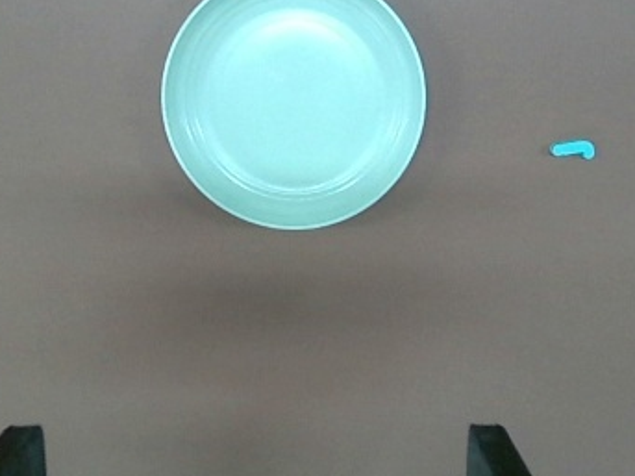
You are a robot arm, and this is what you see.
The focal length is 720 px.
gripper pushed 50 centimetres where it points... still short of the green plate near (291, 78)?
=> no
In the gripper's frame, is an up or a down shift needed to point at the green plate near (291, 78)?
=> up
